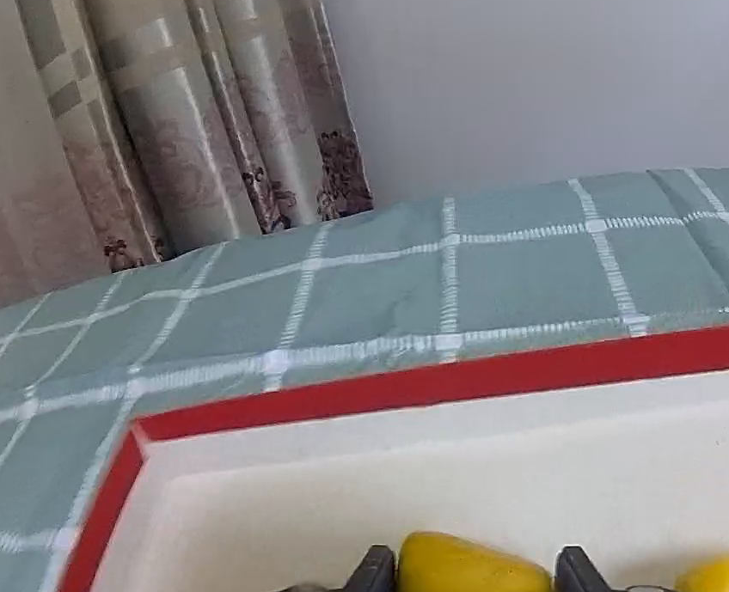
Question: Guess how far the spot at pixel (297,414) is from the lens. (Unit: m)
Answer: The depth is 0.261 metres.

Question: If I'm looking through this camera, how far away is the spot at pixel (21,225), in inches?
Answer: Maybe 26.5 inches.

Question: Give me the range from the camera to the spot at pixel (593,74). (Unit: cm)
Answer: Somewhere near 97.7 centimetres.

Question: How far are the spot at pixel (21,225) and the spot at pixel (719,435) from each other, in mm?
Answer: Best guess: 720 millimetres.

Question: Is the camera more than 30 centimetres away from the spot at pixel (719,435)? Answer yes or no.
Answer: no

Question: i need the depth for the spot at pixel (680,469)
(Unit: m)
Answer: It's roughly 0.208 metres from the lens.

